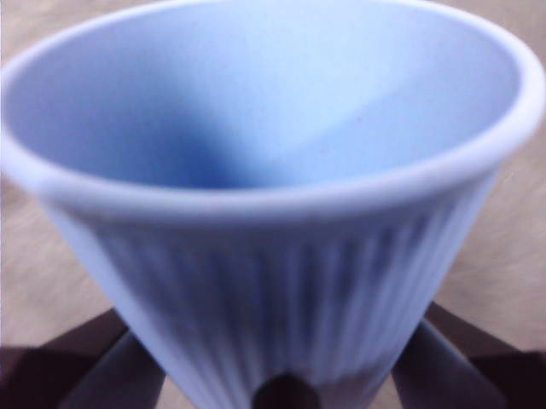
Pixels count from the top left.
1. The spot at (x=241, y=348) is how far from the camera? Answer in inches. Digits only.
2.5
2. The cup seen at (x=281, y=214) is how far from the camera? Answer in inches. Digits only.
1.9
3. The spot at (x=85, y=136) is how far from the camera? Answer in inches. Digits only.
3.3
